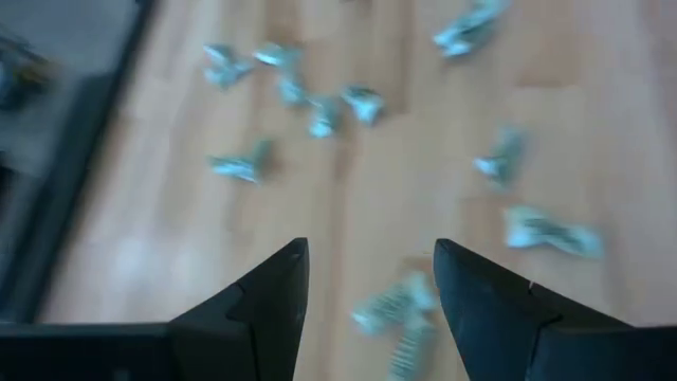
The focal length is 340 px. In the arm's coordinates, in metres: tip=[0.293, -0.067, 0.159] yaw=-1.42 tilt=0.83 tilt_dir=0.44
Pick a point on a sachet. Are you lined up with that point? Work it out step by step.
Sachet: at (397, 308)
Going straight down, the gripper lands at: (420, 309)
Offset right in the picture ≈ -0.017 m
Offset up in the picture ≈ 0.002 m
Picture right, in the arm's axes = (cos(yaw), sin(yaw)) = (cos(-1.42), sin(-1.42)) = (0.150, -0.989)
Picture up, in the arm's axes = (-sin(yaw), cos(yaw)) = (0.989, 0.150)
Move = offset right × picture right + offset up × picture up = -0.017 × (0.150, -0.989) + 0.002 × (0.989, 0.150) = (-0.001, 0.017) m
New position = tip + move = (0.293, -0.067) + (-0.001, 0.017) = (0.292, -0.050) m
Length of the move = √((-0.001)² + 0.017²) = 0.017 m
Lined up (within 0.02 m)? 0.017 < 0.02, so yes
